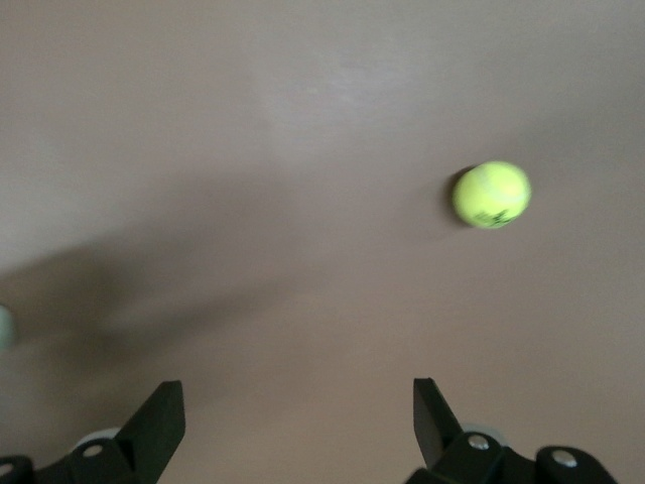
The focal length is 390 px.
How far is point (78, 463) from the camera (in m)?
0.098
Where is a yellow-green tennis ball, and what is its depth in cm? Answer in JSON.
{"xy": [491, 196], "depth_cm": 38.0}
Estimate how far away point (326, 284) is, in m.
0.439
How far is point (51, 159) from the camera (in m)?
0.369
